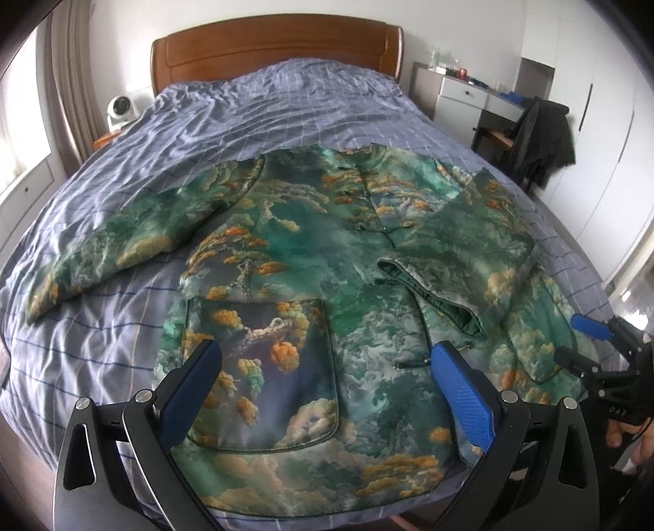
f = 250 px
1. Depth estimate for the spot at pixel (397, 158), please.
19.8 in
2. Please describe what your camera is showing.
A green jacket with a cloud-like orange and cream pattern lies spread out on a bed with a blue-grey checked cover, with black and blue gripper jaws in front of it.
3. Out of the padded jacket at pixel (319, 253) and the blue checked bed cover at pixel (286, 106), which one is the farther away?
the blue checked bed cover
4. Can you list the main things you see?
Jacket, bed, headboard, desk, chair, wardrobe, curtain, gripper jaws
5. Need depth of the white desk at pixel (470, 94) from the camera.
48.8 in
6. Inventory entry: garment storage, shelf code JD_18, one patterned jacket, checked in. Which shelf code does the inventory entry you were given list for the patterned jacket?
The shelf code listed is JD_18.
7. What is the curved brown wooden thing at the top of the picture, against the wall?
A headboard
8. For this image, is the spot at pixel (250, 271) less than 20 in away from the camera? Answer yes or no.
yes
